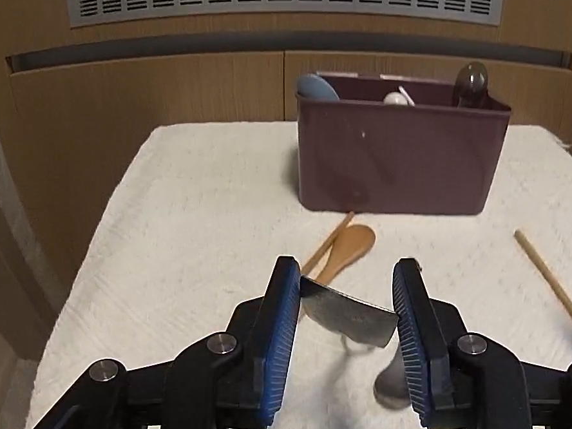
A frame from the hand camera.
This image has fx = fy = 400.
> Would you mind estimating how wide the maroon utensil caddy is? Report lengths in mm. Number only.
177
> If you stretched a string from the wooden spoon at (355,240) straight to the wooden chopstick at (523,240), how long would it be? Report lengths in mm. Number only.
154
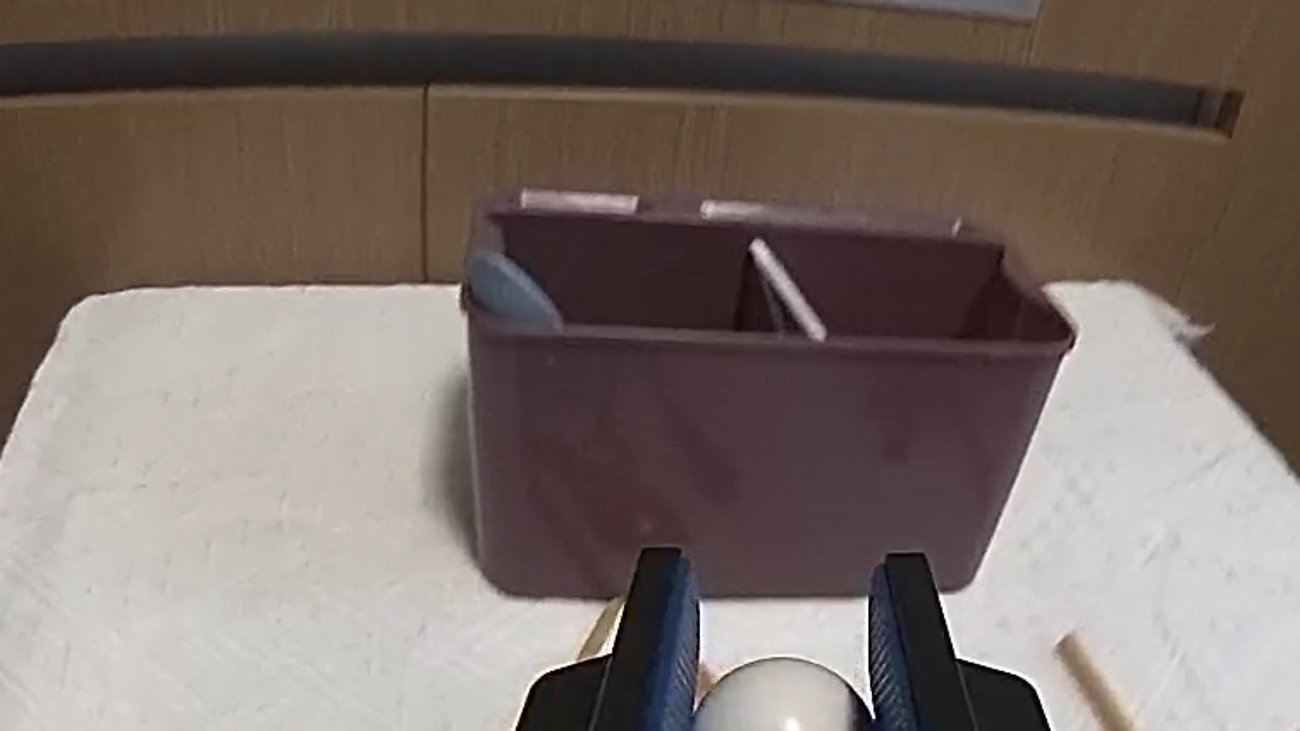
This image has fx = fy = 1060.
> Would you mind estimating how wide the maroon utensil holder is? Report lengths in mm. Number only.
176
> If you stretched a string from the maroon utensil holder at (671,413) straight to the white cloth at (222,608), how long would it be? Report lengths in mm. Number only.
164
